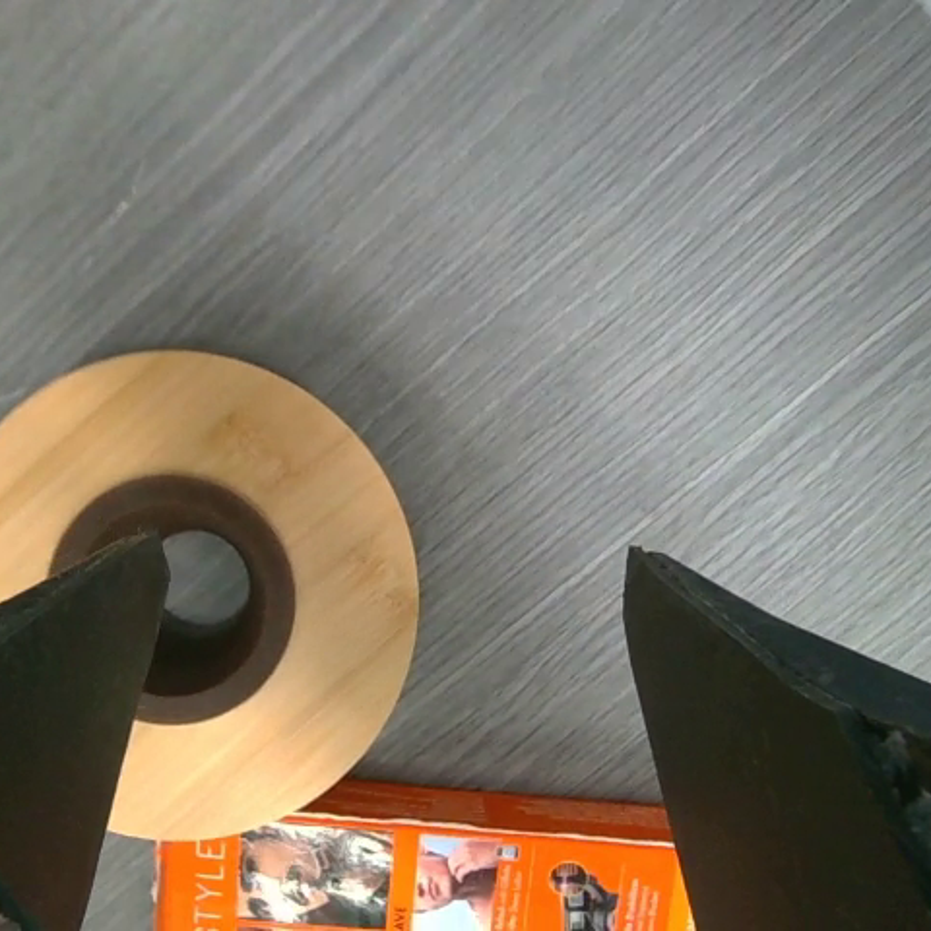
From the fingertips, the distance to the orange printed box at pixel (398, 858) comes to 11 centimeters.
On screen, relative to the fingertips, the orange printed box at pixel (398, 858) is lower.
